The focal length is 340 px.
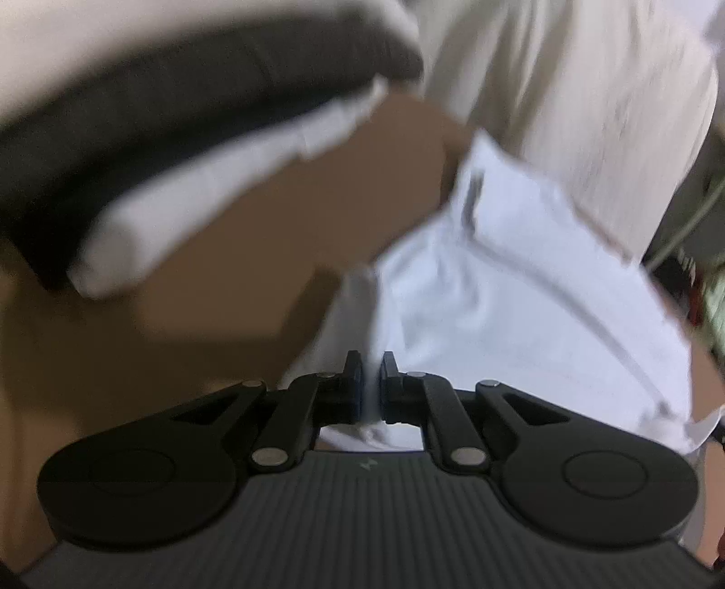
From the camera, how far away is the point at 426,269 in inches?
10.29

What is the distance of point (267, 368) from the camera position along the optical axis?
0.184 m

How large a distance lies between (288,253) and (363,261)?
0.056 meters

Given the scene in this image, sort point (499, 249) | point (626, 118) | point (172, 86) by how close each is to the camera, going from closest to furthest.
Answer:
point (172, 86), point (499, 249), point (626, 118)

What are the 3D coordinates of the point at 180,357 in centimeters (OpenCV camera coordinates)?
(-10.5, 3.8, 16.6)

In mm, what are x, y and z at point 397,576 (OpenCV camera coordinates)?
(4, 40, 35)

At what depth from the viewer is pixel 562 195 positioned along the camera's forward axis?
17.17 inches

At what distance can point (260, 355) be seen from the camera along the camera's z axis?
0.611ft

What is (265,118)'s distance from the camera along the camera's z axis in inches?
7.72

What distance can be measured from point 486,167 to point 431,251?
0.608 feet

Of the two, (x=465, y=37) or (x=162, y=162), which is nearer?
(x=162, y=162)

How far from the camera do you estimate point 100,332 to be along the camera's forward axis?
15.2 cm

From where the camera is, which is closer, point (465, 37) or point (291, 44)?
point (291, 44)

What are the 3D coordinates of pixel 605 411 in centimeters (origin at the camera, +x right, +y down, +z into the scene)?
(22.2, 11.4, 24.3)

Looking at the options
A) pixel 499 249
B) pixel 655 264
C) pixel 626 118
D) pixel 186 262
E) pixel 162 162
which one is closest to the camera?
pixel 162 162

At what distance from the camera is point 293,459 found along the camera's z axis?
61 mm

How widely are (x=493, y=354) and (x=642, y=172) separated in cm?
68.4

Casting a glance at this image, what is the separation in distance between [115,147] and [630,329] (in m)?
0.507

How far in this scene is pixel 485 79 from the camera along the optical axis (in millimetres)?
605

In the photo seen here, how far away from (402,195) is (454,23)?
23.59 inches

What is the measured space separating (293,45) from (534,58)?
0.615 m

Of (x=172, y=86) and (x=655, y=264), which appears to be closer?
(x=172, y=86)

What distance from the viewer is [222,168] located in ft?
0.678
